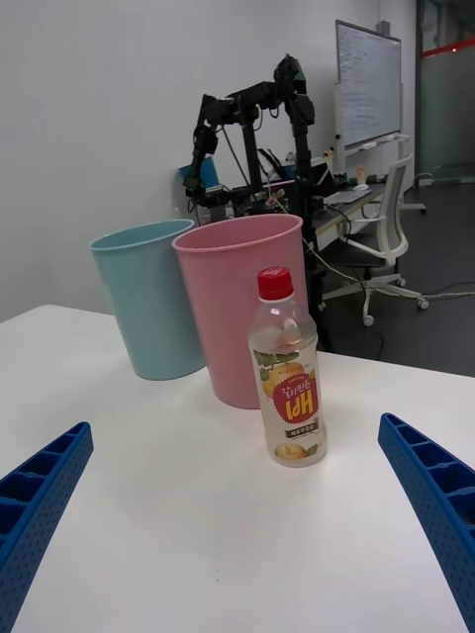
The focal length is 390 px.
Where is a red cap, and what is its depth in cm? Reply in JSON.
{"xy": [271, 284], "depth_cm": 34.5}
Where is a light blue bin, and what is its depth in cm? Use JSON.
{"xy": [145, 287], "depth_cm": 54.8}
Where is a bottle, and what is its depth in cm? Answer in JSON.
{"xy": [282, 346], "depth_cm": 35.2}
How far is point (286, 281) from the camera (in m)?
0.346
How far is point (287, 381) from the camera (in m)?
0.365
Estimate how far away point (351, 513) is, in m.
0.348
